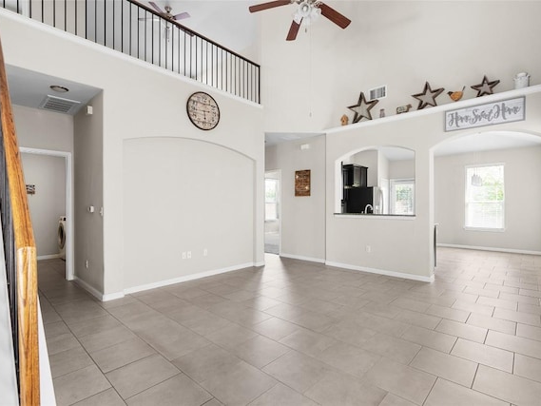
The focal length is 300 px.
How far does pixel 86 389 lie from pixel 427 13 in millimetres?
6811

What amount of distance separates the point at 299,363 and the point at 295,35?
4.47m

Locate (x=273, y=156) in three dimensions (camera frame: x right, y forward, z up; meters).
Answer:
(0.08, 7.32, 1.14)

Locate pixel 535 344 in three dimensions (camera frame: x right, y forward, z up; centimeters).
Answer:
(242, 268, -129)

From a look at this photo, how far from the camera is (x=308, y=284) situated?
15.2ft

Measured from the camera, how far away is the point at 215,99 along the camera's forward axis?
16.8 feet

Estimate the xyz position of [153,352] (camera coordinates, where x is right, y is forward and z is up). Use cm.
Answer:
(-100, 257, -128)

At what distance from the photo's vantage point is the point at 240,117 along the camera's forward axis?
5.54m

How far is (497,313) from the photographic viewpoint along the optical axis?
345cm

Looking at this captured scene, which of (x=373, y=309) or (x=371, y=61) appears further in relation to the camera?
(x=371, y=61)

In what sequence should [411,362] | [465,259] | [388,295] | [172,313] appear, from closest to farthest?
[411,362]
[172,313]
[388,295]
[465,259]

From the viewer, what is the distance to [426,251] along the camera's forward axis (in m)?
4.83

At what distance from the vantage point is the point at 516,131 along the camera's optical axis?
13.4ft

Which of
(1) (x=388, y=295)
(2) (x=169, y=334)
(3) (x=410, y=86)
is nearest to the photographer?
(2) (x=169, y=334)

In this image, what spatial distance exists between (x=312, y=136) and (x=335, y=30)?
2.15 metres

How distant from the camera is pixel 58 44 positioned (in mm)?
3474

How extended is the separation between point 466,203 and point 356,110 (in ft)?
16.0

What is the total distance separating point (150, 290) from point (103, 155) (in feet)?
6.47

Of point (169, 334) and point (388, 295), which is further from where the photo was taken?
point (388, 295)

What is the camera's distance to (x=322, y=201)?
632cm

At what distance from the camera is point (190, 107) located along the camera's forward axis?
4695 millimetres

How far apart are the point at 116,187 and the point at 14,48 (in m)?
1.75

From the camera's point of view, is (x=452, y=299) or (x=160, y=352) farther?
(x=452, y=299)
